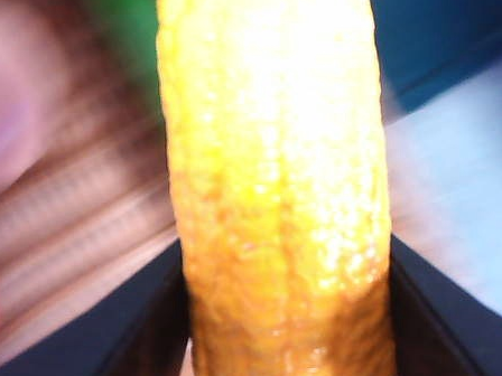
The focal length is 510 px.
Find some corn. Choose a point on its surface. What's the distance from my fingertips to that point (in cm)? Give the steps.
Where the fingertips would meet: pixel (292, 244), depth ≈ 12.3 cm
Corn: pixel (269, 55), depth ≈ 8.9 cm
Ahead = object depth - fingertip depth = 8.9 - 12.3 = -3.4 cm
Right of the fingertips ≈ -0.4 cm
Down from the fingertips ≈ -4.1 cm
Distance = sqrt(ahead^2 + right^2 + down^2) = sqrt((-3.4)^2 + (-0.4)^2 + (-4.1)^2) = 5.3 cm
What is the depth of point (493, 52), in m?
0.280
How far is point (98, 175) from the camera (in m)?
0.210
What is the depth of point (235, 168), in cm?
9.0
